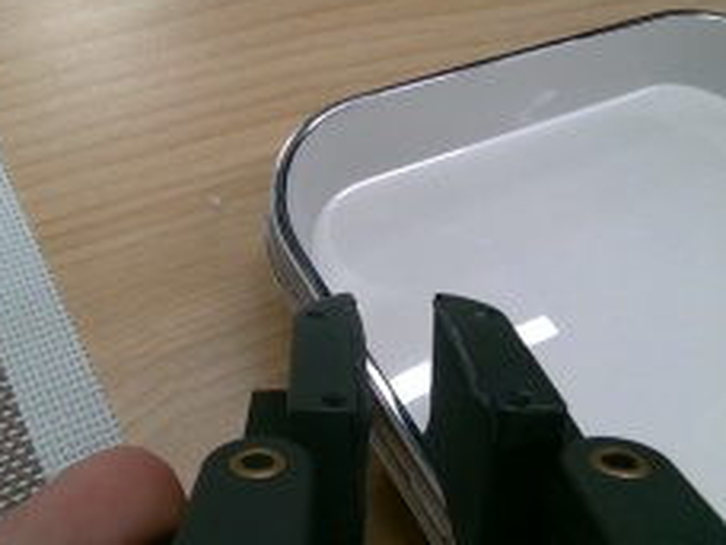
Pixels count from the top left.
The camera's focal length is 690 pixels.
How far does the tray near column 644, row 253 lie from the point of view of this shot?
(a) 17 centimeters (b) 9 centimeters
(a)
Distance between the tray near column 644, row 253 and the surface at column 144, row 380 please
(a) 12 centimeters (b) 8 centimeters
(a)
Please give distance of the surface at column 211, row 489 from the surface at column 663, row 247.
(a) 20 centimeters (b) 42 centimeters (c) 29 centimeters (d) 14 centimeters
(d)
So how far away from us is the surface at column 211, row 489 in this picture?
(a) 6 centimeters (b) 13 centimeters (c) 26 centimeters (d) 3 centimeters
(a)
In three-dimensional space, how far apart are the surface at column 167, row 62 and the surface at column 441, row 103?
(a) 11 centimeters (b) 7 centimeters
(b)
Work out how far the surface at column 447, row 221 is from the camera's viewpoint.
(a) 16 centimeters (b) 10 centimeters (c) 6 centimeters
(a)
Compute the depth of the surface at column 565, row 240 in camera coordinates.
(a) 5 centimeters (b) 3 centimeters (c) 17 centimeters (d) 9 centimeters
(c)
